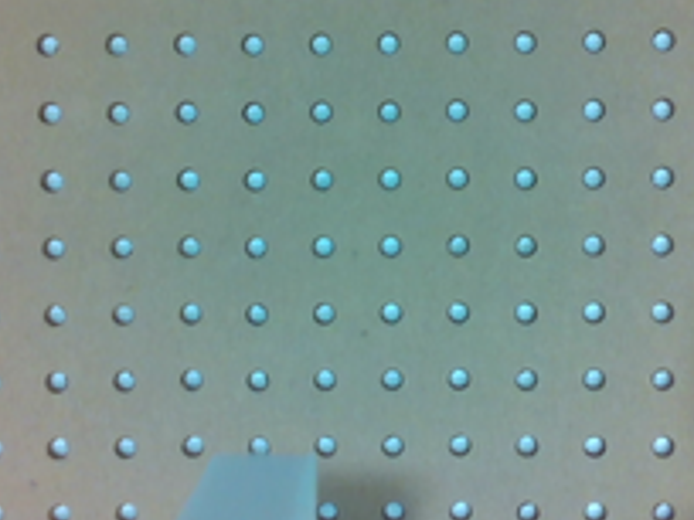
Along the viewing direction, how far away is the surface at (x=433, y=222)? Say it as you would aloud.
Thirty-nine centimetres
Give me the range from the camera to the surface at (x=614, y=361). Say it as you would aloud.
Thirty-nine centimetres
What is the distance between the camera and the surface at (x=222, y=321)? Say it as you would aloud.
Forty centimetres
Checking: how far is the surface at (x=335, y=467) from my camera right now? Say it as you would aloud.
Forty centimetres
